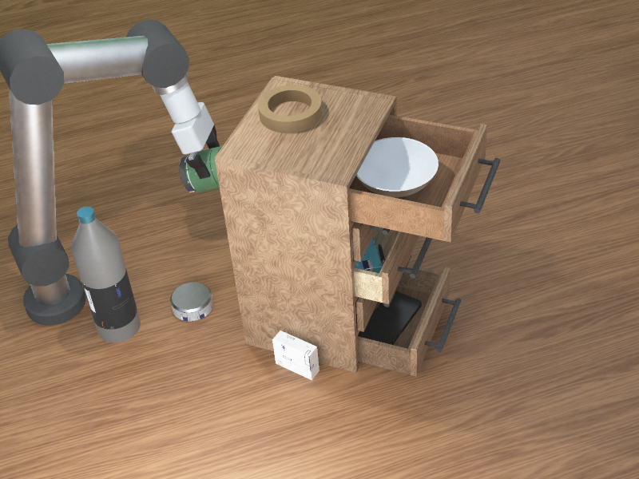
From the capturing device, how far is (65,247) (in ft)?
7.275

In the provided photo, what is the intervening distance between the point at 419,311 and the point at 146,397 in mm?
558

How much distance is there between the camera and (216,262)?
2.154 m

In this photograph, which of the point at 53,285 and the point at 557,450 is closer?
the point at 557,450

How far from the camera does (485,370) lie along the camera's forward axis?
6.215 ft

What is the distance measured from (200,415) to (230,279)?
35.2 cm

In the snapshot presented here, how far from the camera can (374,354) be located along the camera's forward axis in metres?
1.883

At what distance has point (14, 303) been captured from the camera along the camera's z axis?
209.8 cm

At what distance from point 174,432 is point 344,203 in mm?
556

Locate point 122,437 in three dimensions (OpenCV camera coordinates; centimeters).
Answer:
(-36.0, 36.2, 183.2)

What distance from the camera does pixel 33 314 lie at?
2.031m

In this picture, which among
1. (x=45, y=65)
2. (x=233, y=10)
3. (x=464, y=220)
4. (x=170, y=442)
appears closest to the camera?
(x=45, y=65)

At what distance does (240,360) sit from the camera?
1.949m

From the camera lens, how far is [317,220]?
166.9 cm

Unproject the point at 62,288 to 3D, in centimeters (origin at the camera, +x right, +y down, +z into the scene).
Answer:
(-52.1, 10.0, 203.1)

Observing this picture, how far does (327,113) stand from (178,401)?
0.610 metres

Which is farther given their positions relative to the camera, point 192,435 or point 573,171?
point 573,171
